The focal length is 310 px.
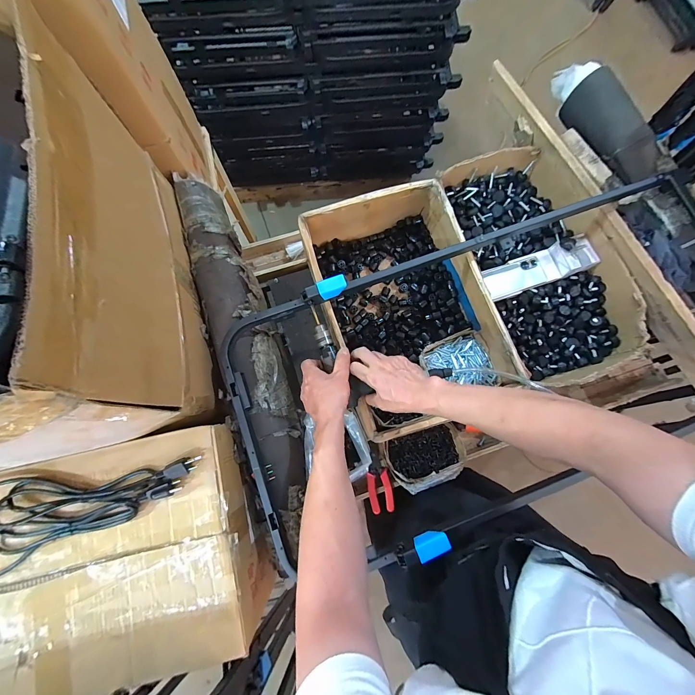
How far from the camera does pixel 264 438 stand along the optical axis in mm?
582

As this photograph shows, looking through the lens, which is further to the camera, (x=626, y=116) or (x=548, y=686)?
(x=626, y=116)

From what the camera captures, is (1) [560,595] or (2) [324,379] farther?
(2) [324,379]

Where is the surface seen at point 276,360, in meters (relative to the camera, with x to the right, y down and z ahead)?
(-0.148, 0.026, 0.641)

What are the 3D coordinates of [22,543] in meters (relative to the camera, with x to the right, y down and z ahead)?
(-0.515, 0.310, 0.491)

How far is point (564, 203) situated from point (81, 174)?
100.6 centimetres

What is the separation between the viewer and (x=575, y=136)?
0.820 meters

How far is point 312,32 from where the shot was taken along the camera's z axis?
0.972m

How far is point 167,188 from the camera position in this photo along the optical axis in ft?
2.144

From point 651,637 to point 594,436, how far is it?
176mm

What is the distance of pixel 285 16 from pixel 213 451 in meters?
1.221

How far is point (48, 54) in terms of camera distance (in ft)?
1.267

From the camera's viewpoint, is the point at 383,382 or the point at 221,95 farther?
the point at 221,95

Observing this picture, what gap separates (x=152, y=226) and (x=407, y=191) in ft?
1.760

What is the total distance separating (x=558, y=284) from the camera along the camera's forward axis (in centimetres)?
79.2

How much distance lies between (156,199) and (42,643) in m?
0.726

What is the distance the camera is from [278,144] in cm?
136.0

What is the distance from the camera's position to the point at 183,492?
501mm

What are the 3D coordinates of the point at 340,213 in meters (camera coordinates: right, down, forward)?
(-0.017, -0.307, 0.707)

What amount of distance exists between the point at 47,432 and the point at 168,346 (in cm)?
17.4

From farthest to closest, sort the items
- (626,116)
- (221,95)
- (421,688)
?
(221,95) → (626,116) → (421,688)

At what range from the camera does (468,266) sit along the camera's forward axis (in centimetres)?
69.7

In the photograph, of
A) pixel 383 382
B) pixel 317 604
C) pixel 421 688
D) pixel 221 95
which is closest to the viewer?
pixel 421 688
